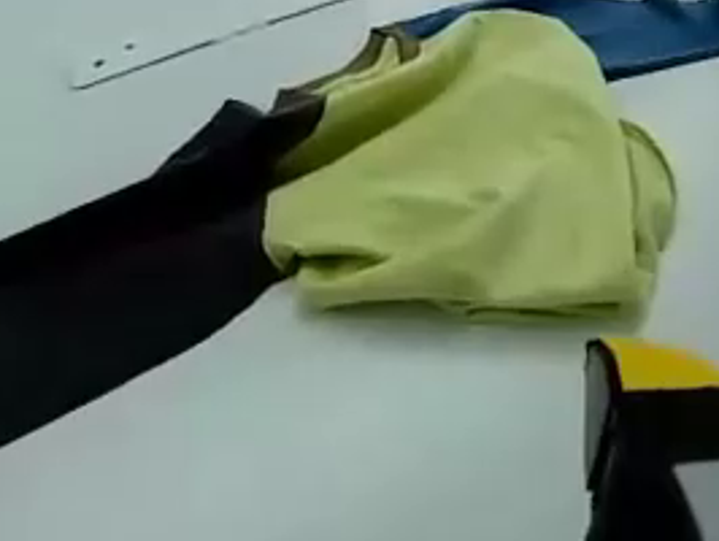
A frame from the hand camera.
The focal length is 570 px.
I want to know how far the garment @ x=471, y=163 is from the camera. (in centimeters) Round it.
33 centimeters.

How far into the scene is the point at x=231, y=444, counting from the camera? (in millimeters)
I'd estimate 222 millimeters.

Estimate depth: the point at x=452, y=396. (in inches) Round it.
That's 9 inches.

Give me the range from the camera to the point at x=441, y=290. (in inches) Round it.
About 10 inches.

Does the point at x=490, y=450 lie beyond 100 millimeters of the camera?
Yep.

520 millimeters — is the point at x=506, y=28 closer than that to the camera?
Yep.

